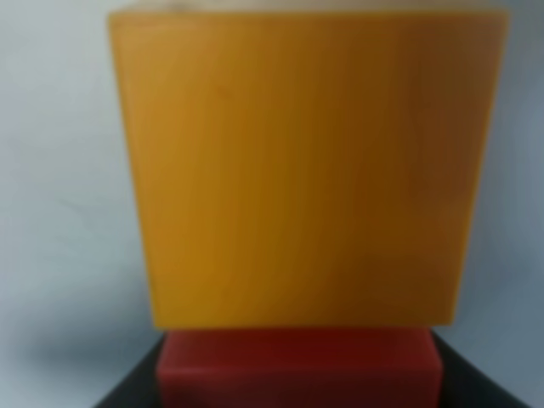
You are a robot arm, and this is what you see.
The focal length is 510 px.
Prompt: Distance of the spot at pixel 303,101 from the lens? Answer in inches. Answer in a sentence.
Response: I'd estimate 2.8 inches.

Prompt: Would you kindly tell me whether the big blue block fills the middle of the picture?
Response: It does, but it's orange, not blue.

Prompt: How far does the camera sit from the orange cube at 306,161? Answer in inches. Answer in a sentence.
Response: Its depth is about 2.9 inches.

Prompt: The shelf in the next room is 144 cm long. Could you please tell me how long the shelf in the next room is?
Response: 144 cm

Prompt: Give the depth of the red cube at 297,365 relative to the camera. Answer in inches. Tell me briefly.
Response: 3.5 inches, roughly.

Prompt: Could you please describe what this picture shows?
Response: A blurry close-up shows a large orange block above a dark red one, with dark shapes at the bottom corners and a pale grey background.

Prompt: Measure how far the orange cube at 306,161 and the spot at pixel 303,101 are from each other. Answer in inches. Tell me briefly.
Response: Around 0.3 inches, point to point.

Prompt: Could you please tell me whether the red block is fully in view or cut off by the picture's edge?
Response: Cut off at the bottom

